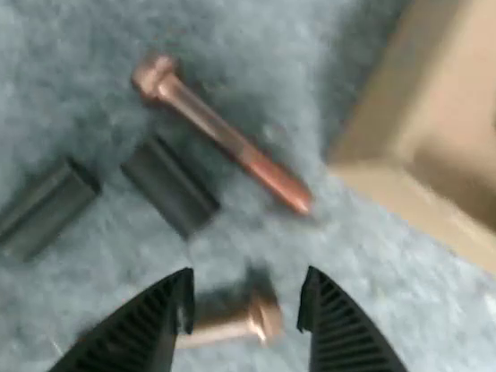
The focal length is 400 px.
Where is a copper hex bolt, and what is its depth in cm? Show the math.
Location: (158, 83)
Opposite edges: (141, 61), (299, 213)
Apparent span = sqrt((299 - 141)^2 + (213 - 61)^2) = 219 px
Real span ≈ 7.8 cm
Depth = focal length * real span / apparent span = 400 * 7.8 / 219 = 14.2 cm
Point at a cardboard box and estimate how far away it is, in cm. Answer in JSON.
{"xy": [440, 55], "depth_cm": 10.6}
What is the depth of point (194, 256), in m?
0.148
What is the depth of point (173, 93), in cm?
13.7
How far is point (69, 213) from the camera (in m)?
0.137
